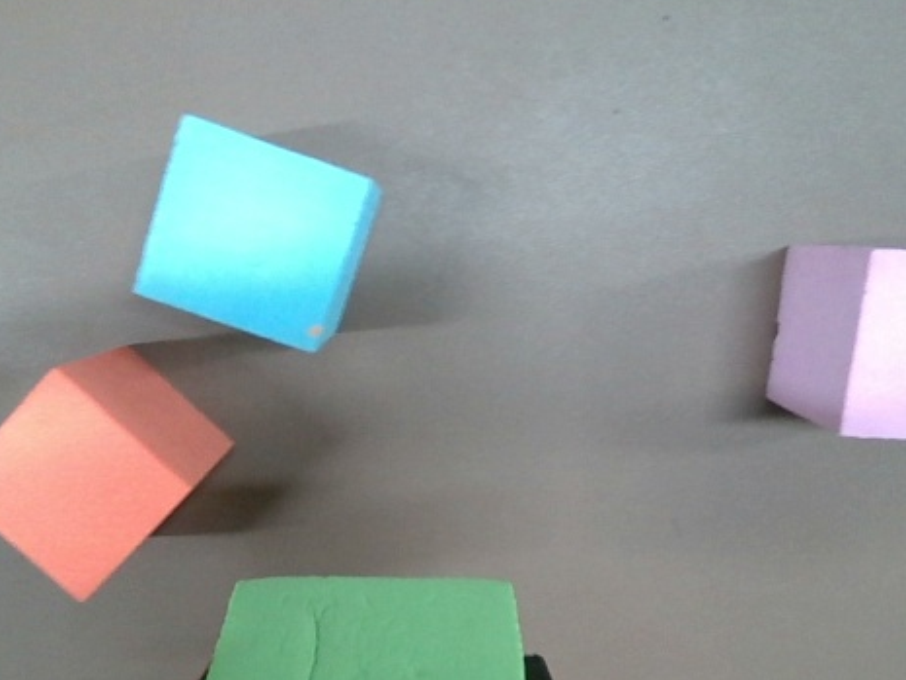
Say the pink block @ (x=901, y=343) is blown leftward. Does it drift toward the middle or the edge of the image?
the middle
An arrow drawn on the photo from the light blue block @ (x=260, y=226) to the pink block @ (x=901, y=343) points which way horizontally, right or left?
right
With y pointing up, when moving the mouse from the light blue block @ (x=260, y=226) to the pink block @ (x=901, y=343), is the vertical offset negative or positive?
negative
